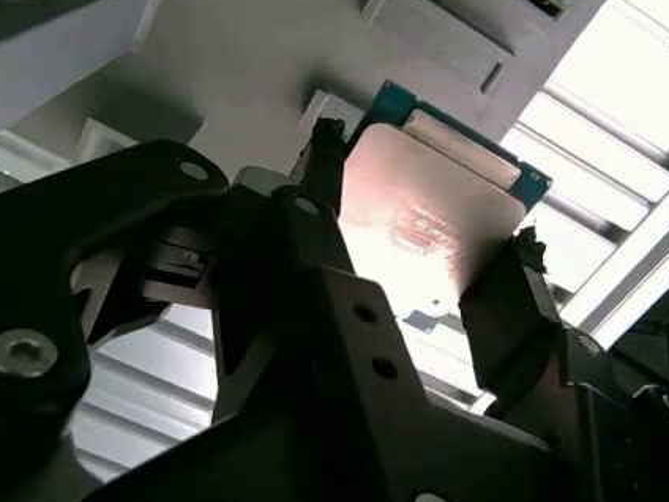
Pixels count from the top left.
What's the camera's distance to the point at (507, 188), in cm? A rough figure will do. About 14 cm.
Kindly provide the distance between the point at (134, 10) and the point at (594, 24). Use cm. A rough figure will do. Estimated: 17 cm.
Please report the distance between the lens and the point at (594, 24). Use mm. I'd estimate 232 mm.
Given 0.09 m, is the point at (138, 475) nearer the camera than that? Yep.
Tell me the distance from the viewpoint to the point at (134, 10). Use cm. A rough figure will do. The point at (134, 10) sits about 23 cm away.
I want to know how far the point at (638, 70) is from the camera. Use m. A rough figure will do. Around 0.24 m.
